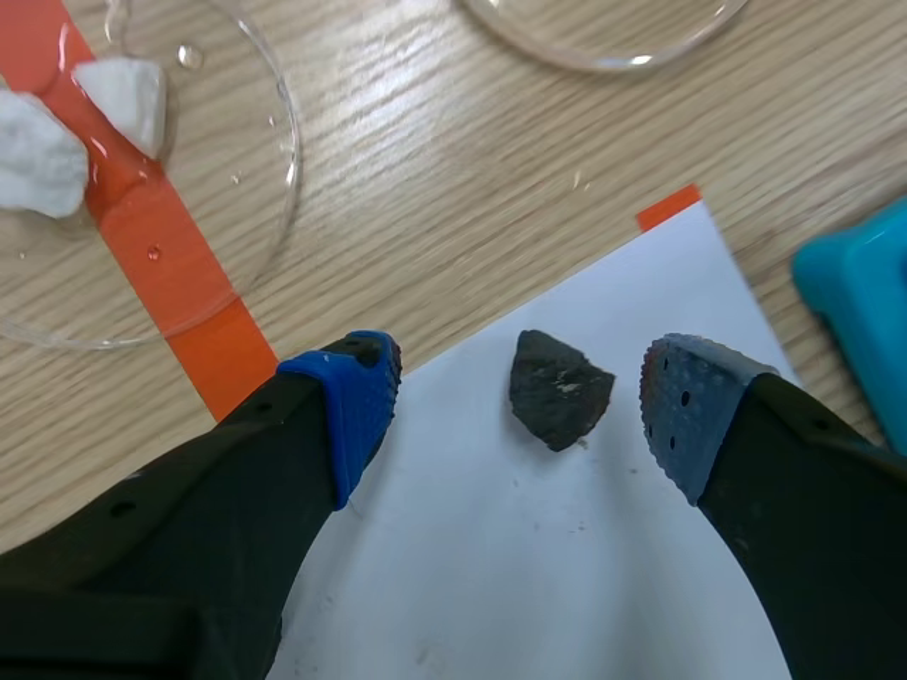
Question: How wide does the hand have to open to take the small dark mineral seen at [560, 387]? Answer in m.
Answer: 0.025 m

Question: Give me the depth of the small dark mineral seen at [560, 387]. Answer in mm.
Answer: 128 mm

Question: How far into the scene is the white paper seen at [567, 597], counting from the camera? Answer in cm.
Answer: 14.4 cm

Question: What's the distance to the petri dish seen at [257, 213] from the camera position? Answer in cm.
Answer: 13.5 cm

